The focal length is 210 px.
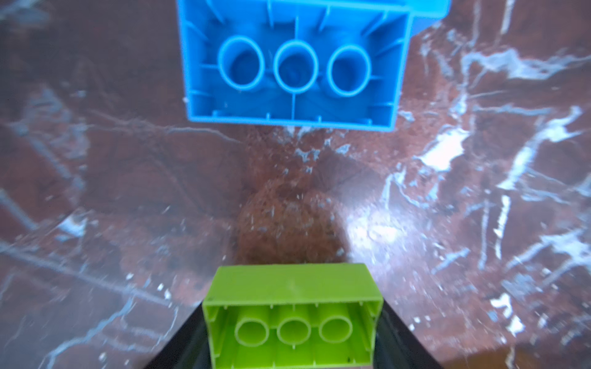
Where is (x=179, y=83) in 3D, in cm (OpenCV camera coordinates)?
(-4.5, -3.7, 8.1)

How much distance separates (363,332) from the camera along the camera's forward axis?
0.259ft

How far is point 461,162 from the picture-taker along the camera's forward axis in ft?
0.315

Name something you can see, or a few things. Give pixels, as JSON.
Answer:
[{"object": "blue lego", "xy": [292, 64]}, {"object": "green lego", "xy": [292, 319]}]

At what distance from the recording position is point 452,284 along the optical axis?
0.117 m

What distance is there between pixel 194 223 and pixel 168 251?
0.020m

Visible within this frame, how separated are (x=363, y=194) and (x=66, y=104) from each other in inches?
5.04

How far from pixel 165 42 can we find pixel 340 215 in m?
0.097

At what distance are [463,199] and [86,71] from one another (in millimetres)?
170

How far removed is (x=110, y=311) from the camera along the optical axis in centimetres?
11.0

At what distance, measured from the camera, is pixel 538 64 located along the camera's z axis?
0.086m

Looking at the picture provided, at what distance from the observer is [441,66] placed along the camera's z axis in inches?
3.31

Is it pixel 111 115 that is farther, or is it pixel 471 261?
pixel 471 261

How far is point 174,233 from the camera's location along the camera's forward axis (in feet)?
0.325

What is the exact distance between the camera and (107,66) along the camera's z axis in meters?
0.078

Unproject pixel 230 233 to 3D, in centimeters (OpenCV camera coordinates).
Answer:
(-3.1, 2.3, 10.1)

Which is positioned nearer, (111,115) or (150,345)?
(111,115)

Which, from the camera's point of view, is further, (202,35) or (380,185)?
(380,185)
